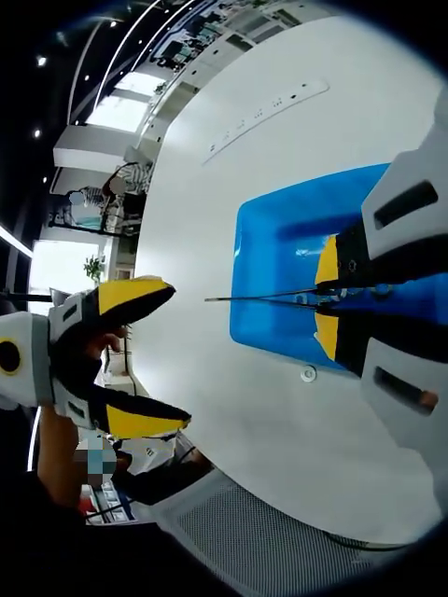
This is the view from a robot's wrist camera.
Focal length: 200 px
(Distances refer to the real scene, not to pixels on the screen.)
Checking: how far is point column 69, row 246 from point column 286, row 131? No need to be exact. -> Approx. 445 cm.
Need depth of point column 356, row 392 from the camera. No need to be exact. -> Approx. 12 cm.
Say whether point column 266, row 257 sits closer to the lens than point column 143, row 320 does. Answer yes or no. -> Yes.
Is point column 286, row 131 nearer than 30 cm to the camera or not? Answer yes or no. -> Yes.
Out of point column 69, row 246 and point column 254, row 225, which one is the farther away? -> Point column 69, row 246.
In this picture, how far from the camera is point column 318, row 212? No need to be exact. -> Approx. 14 cm.
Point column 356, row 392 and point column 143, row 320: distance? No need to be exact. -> Approx. 57 cm.
